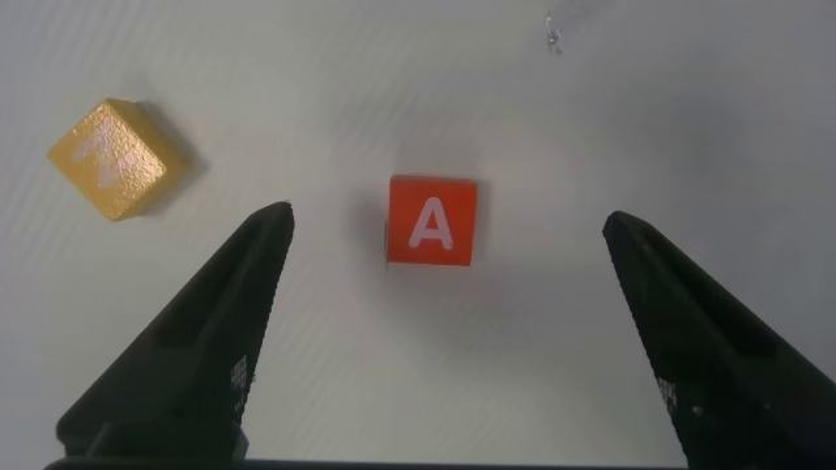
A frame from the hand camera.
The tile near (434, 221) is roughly 1.1 inches across.
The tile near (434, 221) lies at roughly 5.7 inches from the camera.
